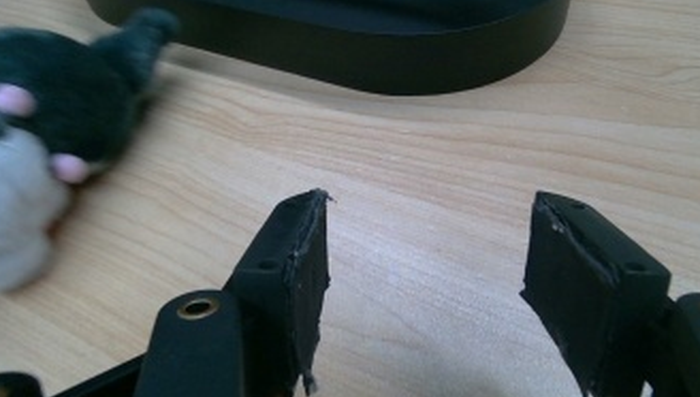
### Give me the depth of the spot at pixel <547, 69>. Give it in centimetres. Roughly is fine. Say it as you would aloud.
twenty centimetres

### What distance is the spot at pixel <423, 43> from the camera at in centimetres? Roughly is fine. Say it as you would aloud.
eighteen centimetres

### whats closer to the camera the spot at pixel <220, 267> or the spot at pixel <223, 30>
the spot at pixel <220, 267>

### Under 30 centimetres from the camera, the spot at pixel <541, 148>?
yes

### How far is the spot at pixel <131, 203> from where the picture was taken in centimetres? Roughly is fine. Say it as you would aloud.
nineteen centimetres

### Looking at this photo, what's the depth of the spot at pixel <56, 124> in centimetres? Roughly is fine. Say it as you would aloud.
eighteen centimetres

